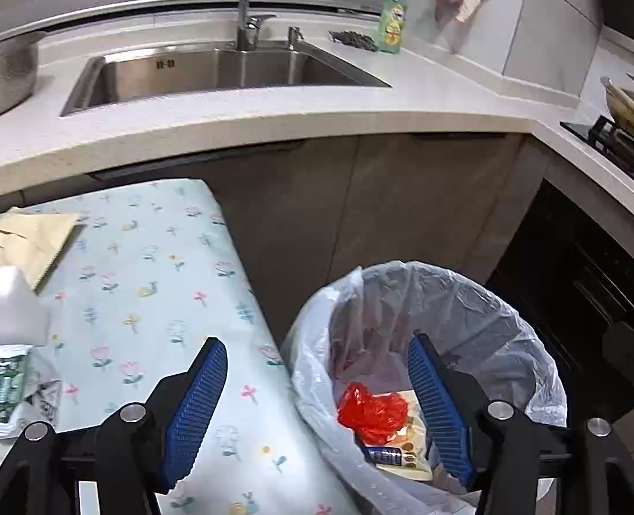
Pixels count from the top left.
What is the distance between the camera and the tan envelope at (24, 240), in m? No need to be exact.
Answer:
Close to 0.26m.
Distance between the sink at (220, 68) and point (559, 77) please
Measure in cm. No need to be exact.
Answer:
roughly 105cm
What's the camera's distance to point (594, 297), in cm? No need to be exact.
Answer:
It's about 68cm away.
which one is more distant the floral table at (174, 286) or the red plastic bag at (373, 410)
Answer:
The red plastic bag sits farther back.
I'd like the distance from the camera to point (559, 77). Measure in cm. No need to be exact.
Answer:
86cm.
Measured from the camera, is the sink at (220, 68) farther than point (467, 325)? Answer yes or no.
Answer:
Yes
